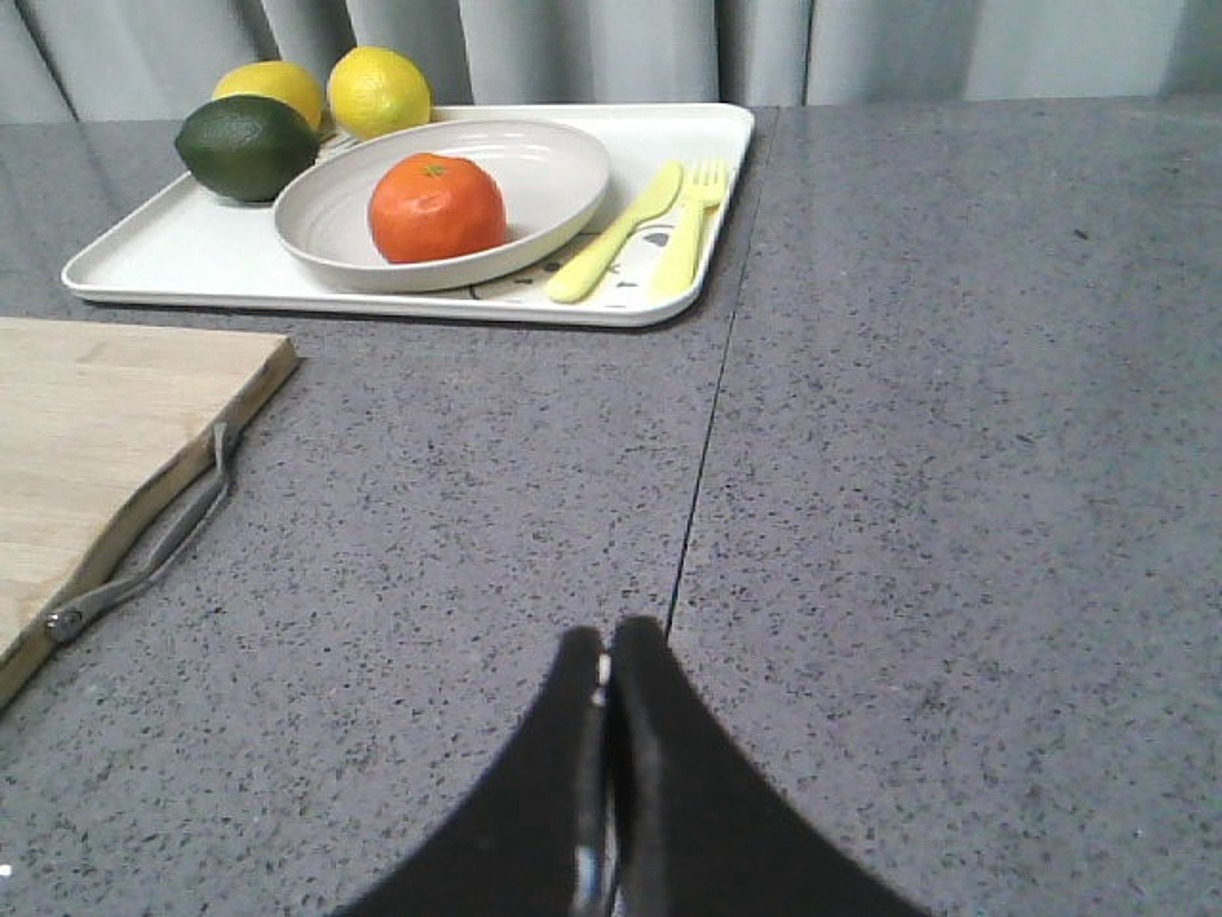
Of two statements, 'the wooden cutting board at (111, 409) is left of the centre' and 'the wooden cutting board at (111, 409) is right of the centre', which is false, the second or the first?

The second.

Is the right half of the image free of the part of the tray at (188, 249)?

Yes.

